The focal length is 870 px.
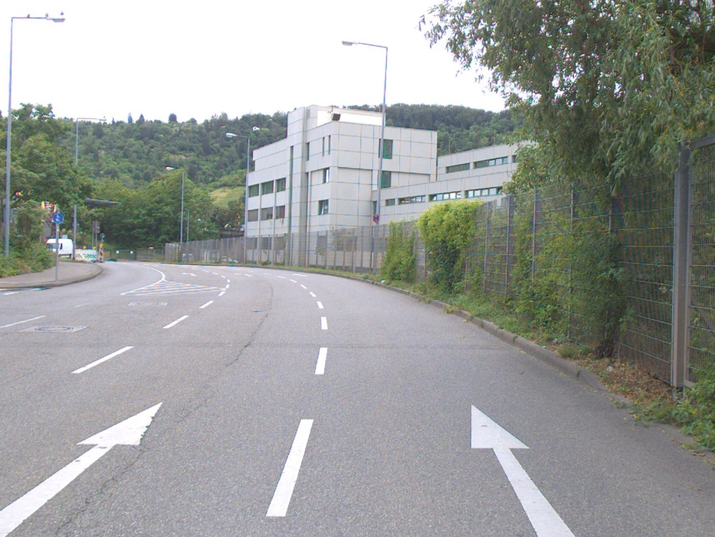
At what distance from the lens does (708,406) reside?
299 inches

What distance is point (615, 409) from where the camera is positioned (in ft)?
27.9

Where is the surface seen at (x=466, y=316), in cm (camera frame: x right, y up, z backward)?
(256, -106, -2024)

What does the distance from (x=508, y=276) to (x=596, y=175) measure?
6.64 m

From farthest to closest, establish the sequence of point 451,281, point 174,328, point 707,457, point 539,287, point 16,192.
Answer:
point 16,192
point 451,281
point 174,328
point 539,287
point 707,457

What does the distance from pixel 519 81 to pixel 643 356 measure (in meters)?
3.82

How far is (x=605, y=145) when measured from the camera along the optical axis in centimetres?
1058

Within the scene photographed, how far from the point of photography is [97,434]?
7.29 m

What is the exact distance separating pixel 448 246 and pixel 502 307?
7081 millimetres

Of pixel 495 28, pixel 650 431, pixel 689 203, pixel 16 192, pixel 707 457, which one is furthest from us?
pixel 16 192

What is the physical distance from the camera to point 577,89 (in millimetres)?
11116

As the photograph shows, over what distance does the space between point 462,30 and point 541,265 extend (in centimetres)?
556

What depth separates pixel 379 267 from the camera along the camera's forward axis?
42.5 metres

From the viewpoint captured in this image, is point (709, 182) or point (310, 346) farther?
point (310, 346)

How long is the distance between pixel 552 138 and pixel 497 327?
5.88m

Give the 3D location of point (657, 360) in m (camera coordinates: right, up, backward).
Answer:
(3.70, -1.09, -10.56)

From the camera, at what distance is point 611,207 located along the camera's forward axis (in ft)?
38.3

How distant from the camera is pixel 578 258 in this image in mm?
12039

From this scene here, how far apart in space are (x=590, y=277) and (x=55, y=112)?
5275 cm

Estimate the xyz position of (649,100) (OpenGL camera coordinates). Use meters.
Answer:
(3.03, 1.65, -8.84)

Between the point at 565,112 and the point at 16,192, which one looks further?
the point at 16,192

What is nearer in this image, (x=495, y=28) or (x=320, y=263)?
(x=495, y=28)

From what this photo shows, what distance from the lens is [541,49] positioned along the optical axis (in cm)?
997
